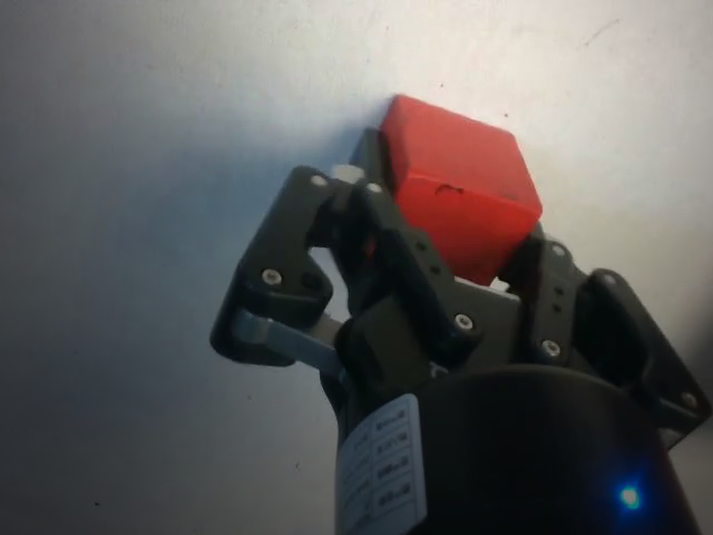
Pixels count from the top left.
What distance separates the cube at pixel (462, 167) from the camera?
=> 22.5 centimeters.
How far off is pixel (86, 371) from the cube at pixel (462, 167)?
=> 22.7 centimeters.
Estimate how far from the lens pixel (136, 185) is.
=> 27.2 centimeters.
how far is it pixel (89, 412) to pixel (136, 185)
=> 15.6 centimeters.
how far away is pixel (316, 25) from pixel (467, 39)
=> 5.2 centimeters.
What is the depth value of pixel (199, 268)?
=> 30.2 centimeters.
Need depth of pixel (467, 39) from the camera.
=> 23.7 centimeters.
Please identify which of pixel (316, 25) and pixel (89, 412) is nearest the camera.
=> Pixel (316, 25).
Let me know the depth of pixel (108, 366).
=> 34.4 centimeters.
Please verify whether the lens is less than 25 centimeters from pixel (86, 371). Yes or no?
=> No.
